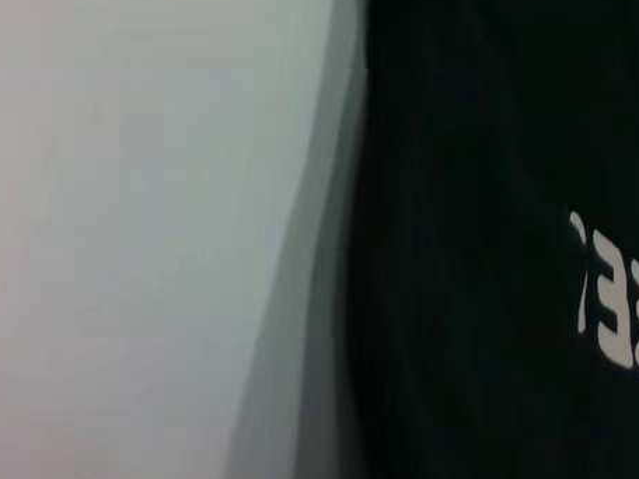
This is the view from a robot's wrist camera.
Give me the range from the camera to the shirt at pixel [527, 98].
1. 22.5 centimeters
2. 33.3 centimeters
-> 2
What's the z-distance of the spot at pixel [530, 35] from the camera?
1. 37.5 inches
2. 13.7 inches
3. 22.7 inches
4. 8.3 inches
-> 2
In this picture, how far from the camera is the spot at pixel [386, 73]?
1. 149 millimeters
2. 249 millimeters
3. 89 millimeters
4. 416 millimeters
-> 2
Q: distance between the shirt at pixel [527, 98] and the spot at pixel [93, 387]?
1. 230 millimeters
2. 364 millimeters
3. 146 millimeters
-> 1
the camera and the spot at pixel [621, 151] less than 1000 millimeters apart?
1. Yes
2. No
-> 1
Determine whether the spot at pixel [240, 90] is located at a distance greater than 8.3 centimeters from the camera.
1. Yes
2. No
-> 1
